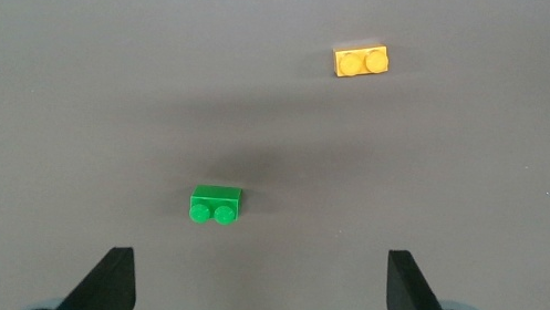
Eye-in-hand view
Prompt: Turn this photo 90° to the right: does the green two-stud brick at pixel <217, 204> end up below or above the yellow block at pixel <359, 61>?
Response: above

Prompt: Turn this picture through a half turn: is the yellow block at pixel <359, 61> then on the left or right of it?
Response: left

